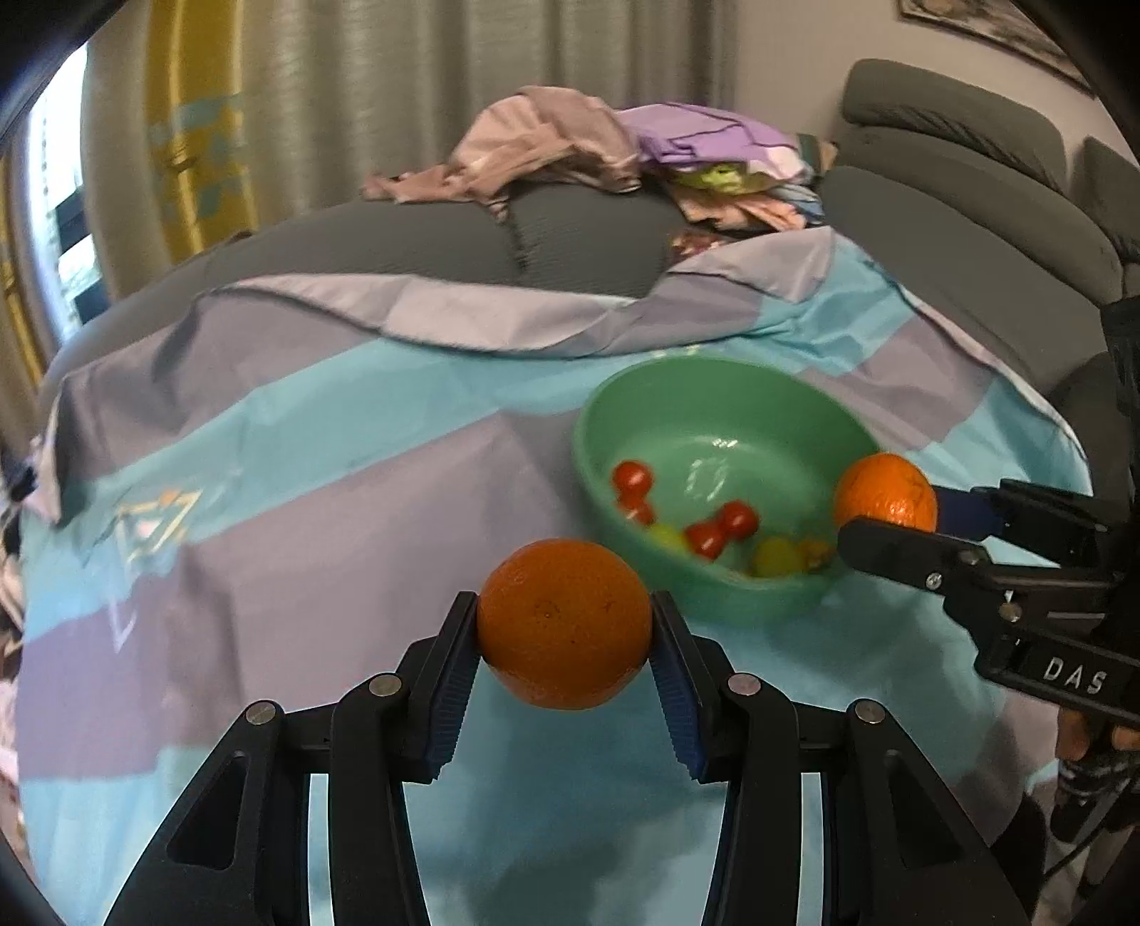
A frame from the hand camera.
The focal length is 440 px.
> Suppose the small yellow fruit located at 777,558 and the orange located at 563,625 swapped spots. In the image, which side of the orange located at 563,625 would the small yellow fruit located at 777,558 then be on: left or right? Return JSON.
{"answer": "left"}
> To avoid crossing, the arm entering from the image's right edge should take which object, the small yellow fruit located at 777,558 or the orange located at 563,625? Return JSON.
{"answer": "the small yellow fruit"}
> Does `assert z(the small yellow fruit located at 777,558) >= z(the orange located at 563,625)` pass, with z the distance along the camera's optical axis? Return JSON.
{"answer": "yes"}
